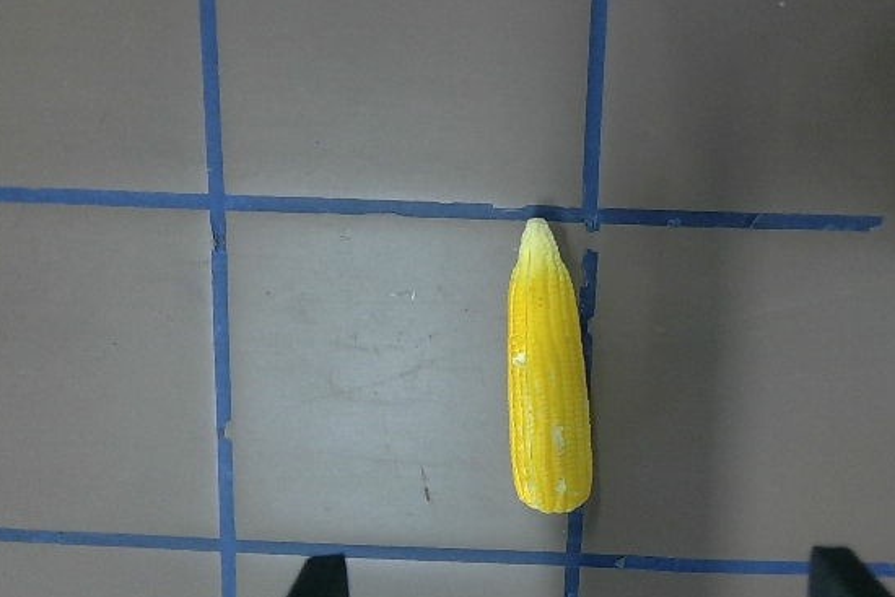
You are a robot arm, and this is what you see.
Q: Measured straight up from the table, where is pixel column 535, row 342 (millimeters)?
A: 45 mm.
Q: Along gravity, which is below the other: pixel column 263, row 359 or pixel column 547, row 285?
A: Pixel column 263, row 359.
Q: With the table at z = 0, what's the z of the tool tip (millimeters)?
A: 334 mm.
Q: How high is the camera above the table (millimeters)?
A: 480 mm.
